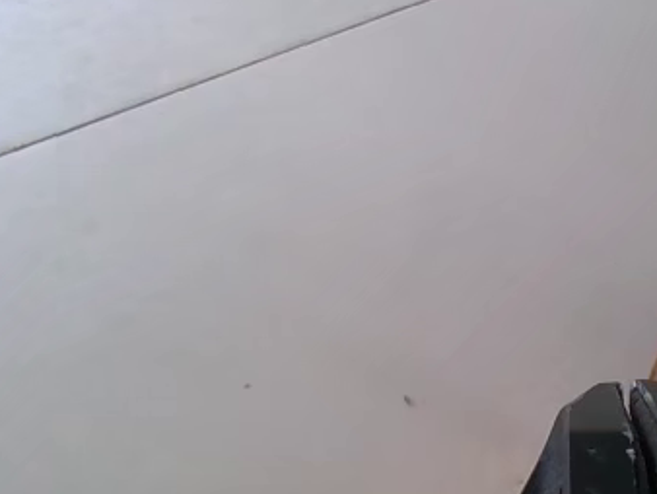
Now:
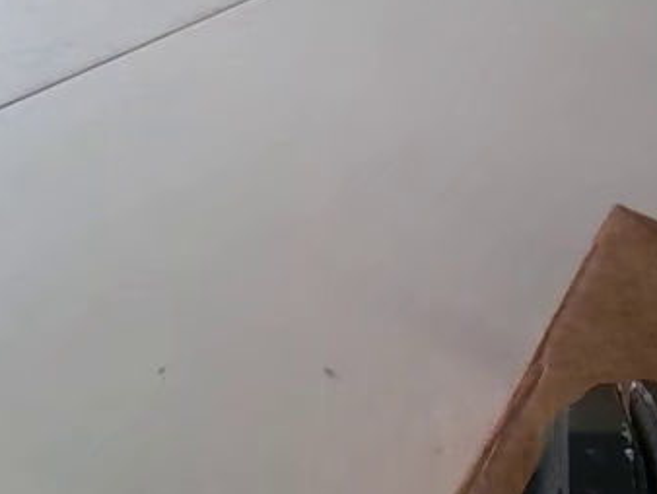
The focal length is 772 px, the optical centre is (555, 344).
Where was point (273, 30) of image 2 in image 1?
[363, 61]
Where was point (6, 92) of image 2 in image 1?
[107, 104]
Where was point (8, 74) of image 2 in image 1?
[110, 87]
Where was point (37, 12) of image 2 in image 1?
[141, 30]
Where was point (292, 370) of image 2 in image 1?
[377, 400]
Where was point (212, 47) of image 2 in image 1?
[305, 74]
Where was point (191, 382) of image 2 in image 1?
[275, 404]
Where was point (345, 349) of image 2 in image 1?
[429, 382]
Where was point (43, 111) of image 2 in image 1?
[141, 125]
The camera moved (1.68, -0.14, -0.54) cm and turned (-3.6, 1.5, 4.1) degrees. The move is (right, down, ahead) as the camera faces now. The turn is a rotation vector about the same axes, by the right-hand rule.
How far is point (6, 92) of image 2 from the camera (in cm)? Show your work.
Same point in image 1: (107, 104)
Lens distortion: too large to triangulate
Depth: about 22.0 cm
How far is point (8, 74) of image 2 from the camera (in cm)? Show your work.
Same point in image 1: (110, 87)
Lens distortion: too large to triangulate
Depth: about 22.5 cm
